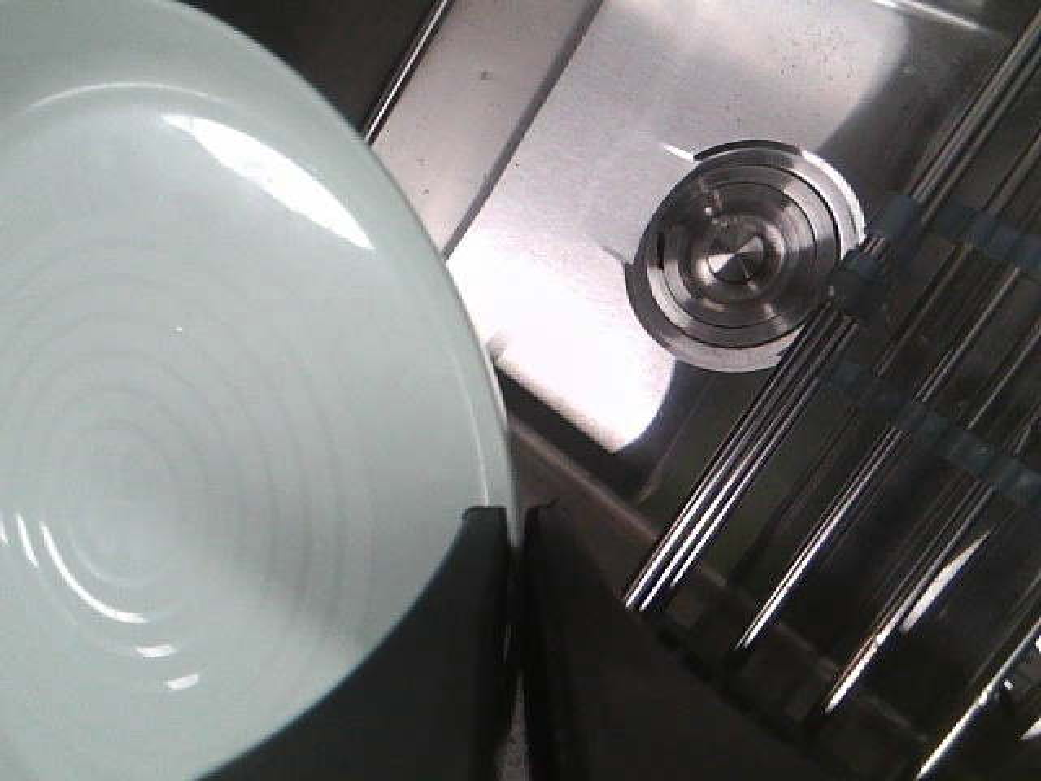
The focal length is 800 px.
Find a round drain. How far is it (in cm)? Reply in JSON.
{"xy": [742, 244], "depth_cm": 46.1}
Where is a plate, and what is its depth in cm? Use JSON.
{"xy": [251, 418], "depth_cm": 14.6}
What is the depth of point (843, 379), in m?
0.302
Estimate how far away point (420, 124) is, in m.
0.554
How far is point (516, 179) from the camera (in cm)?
52.0
